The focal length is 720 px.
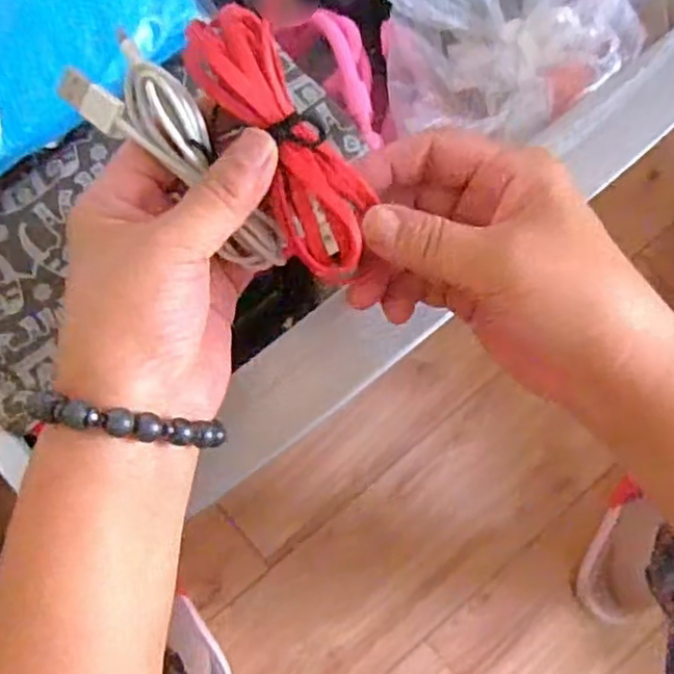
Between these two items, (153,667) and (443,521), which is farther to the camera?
(443,521)

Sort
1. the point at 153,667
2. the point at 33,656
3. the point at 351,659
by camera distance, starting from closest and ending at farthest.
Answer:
the point at 33,656
the point at 153,667
the point at 351,659

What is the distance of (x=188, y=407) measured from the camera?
0.849ft

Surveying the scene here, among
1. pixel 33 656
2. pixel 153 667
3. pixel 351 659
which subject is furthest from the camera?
pixel 351 659

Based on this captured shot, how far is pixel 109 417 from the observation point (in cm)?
23.6

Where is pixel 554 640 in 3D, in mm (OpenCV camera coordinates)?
(239, 333, 768)

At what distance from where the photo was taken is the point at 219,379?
0.280m

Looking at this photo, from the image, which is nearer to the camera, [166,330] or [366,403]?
[166,330]

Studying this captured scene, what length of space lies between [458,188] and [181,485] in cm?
15.7

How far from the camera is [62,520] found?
23.7cm

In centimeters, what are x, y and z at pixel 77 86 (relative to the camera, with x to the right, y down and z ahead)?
(-9.5, -9.1, 27.5)

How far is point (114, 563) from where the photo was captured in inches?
9.56

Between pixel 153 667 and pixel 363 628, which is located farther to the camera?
pixel 363 628

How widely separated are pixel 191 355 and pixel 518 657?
2.184ft

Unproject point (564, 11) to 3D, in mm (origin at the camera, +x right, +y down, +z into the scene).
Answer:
(127, -181, 411)

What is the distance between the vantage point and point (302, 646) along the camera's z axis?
75.5 cm

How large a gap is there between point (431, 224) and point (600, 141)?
0.587 feet

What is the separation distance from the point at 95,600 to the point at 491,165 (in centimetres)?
21.0

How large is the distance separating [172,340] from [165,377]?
0.042ft

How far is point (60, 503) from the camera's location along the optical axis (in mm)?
238

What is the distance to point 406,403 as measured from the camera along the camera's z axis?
31.83 inches

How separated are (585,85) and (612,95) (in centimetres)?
1.5

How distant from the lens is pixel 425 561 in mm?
796
